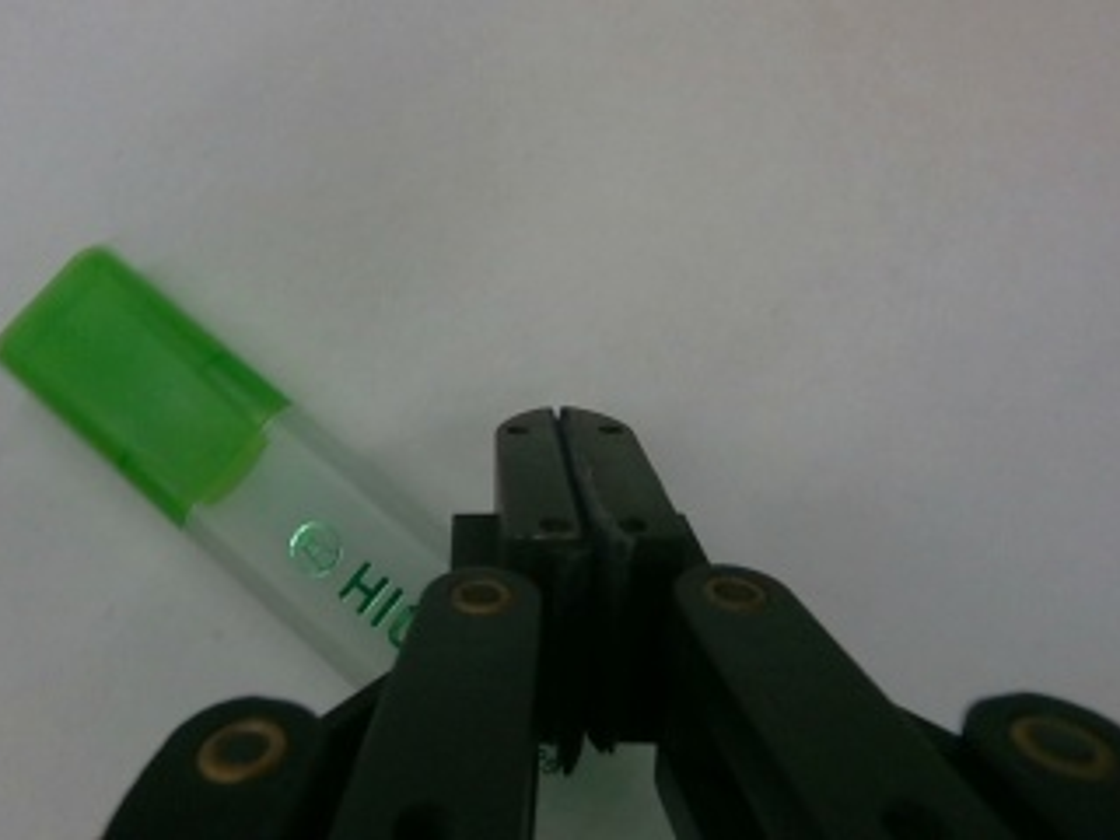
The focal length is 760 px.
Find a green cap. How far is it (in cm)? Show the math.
Location: (134, 376)
Endpoints: (45, 291), (244, 473)
Span in pixels = √((244 - 45)² + (473 - 291)²) = 270 px
True span ≈ 4.5 cm
Depth = focal length × true span / span in pixels = 760 × 4.5 / 270 = 12.7 cm
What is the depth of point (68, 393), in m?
0.12
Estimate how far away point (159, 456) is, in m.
0.12
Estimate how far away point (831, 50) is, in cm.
13.7
